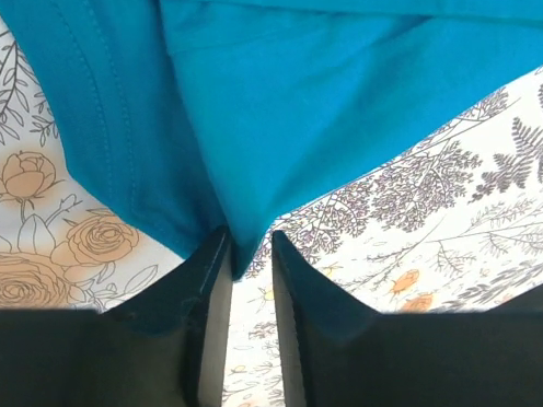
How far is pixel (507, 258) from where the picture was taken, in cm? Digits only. 30.5
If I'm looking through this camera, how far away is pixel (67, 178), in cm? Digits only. 14.4
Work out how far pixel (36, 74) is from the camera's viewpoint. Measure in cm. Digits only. 11.8
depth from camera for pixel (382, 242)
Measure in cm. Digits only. 23.7
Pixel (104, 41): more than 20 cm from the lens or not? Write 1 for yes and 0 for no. 0
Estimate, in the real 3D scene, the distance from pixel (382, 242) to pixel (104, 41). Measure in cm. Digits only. 17.4
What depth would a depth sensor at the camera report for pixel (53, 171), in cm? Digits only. 14.0
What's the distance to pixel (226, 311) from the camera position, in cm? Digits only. 13.4
